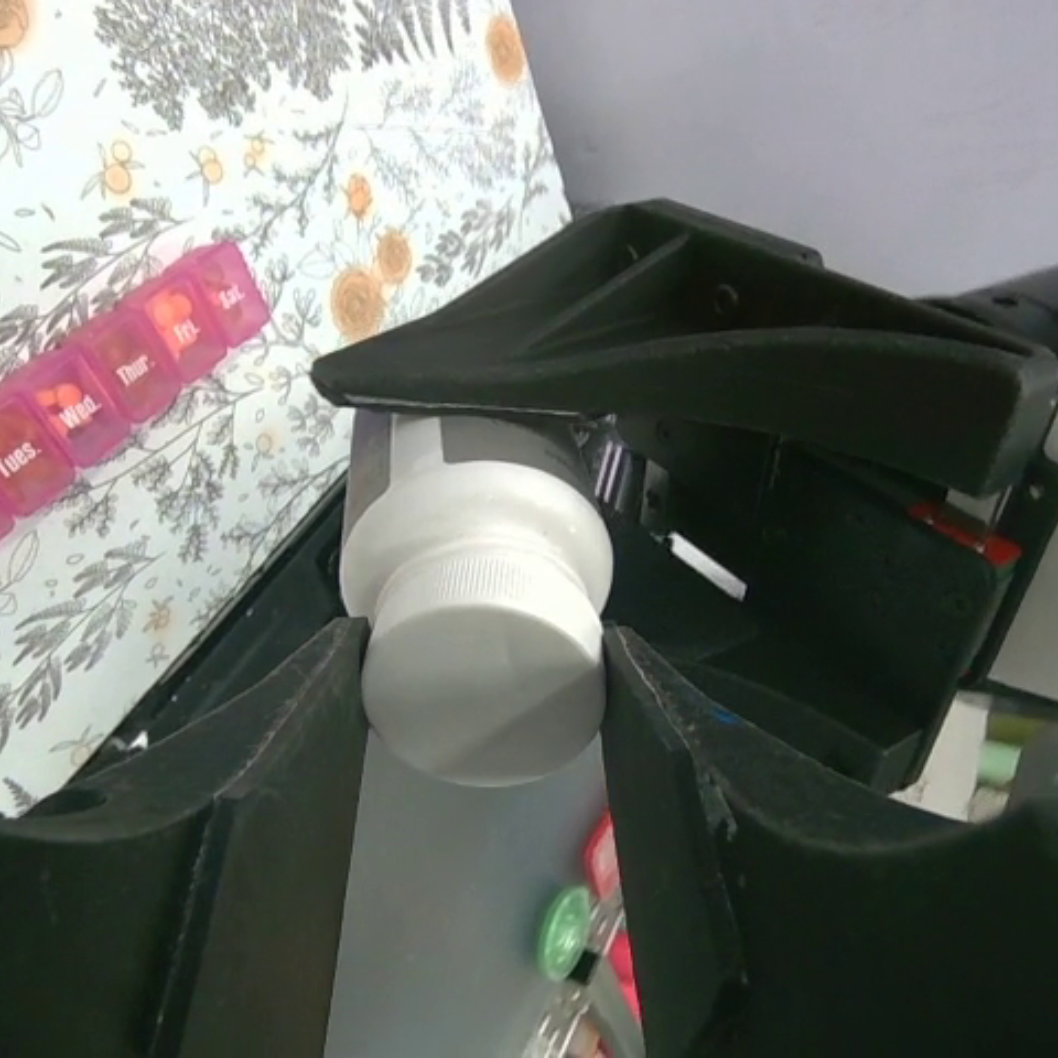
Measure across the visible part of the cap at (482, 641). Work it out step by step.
True size ≈ 3.8 cm
Edges: (482, 549), (482, 785)
Size in pixels = 785 − 549 = 236 px
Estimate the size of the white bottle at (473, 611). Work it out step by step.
True size ≈ 6.5 cm
Edges: (462, 784), (486, 419)
Size in pixels = √((486 − 462)² + (784 − 419)²) = 366 px
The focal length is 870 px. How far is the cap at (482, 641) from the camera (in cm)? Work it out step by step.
Depth = focal length × true size / size in pixels = 870 × 3.8 / 236 = 14.0 cm
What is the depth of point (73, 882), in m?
0.047
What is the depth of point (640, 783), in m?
0.101
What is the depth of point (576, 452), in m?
0.173
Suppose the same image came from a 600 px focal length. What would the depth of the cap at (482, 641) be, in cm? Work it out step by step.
Depth = focal length × true size / size in pixels = 600 × 3.8 / 236 = 9.7 cm
